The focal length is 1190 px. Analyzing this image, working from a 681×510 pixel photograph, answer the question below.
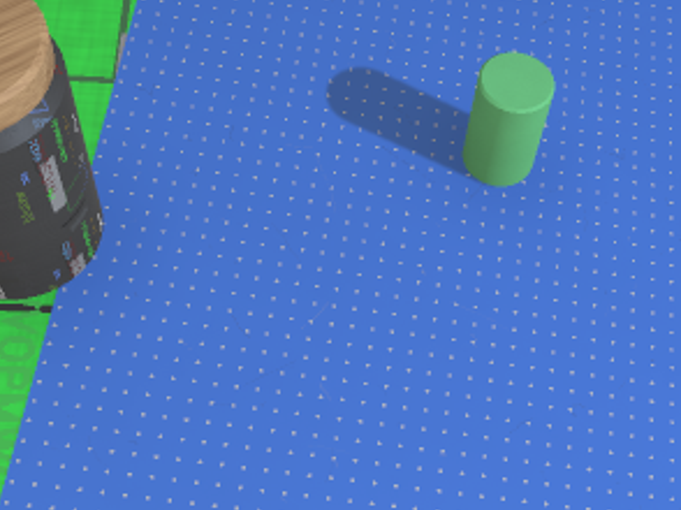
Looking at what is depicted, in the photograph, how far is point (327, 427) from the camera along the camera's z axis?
1.476 ft

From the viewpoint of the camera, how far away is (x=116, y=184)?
50.5 cm

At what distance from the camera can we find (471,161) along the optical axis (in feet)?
1.67

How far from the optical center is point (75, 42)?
21.42 inches

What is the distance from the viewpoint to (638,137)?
52.9cm

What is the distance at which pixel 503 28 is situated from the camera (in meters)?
0.56

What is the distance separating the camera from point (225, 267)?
1.593 feet
